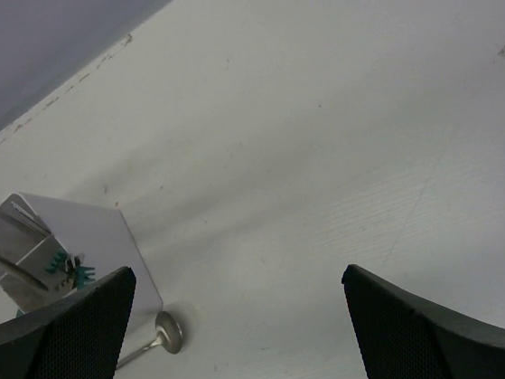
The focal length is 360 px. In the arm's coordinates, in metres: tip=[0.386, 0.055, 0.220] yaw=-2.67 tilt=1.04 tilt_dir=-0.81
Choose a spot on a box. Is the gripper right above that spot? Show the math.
Box: pixel (101, 240)
Where the gripper would land: (336, 261)
Error right in the picture ≈ -0.238 m
Error up in the picture ≈ 0.022 m
Picture right, in the arm's axes = (cos(yaw), sin(yaw)) = (cos(-2.67), sin(-2.67)) = (-0.891, -0.454)
Picture up, in the arm's axes = (-sin(yaw), cos(yaw)) = (0.454, -0.891)
Move = error right × picture right + error up × picture up = -0.238 × (-0.891, -0.454) + 0.022 × (0.454, -0.891) = (0.222, 0.088) m
Target = tip + move = (0.386, 0.055) + (0.222, 0.088) = (0.608, 0.143) m
Length of the move = √(0.222² + 0.088²) = 0.239 m
Lined up (within 0.02 m)? 0.239 ≥ 0.02, so no
